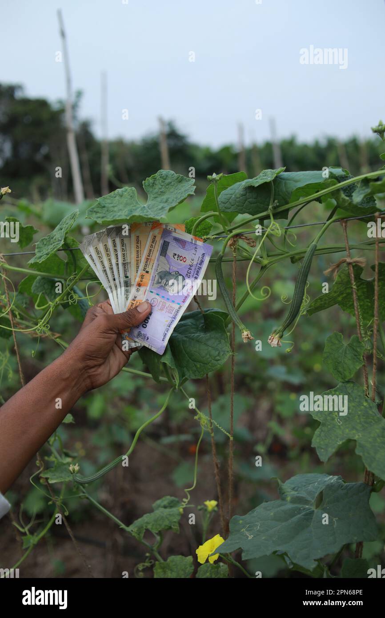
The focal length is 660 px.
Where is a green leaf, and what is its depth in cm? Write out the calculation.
Location: (305, 521)
Edge pixels: (215, 551), (368, 503)
Size in pixels = √((368 − 215)² + (551 − 503)²) = 160 px
Physical size ≈ 17.8 cm
Depth = focal length × physical size / size in pixels = 660 × 17.8 / 160 = 73.4 cm
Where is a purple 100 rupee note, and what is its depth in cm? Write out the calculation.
Location: (167, 285)
Edge pixels: (146, 347), (185, 233)
Size in pixels = √((185 − 146)² + (347 − 233)²) = 120 px
Physical size ≈ 14.1 cm
Depth = focal length × physical size / size in pixels = 660 × 14.1 / 120 = 77.5 cm
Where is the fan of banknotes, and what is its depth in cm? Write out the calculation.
Location: (147, 274)
Edge pixels: (124, 223), (172, 330)
Size in pixels = √((172 − 124)² + (330 − 223)²) = 117 px
Physical size ≈ 13.7 cm
Depth = focal length × physical size / size in pixels = 660 × 13.7 / 117 = 77.3 cm
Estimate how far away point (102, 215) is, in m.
0.71
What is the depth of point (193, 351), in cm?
78.0
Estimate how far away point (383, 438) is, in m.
0.68
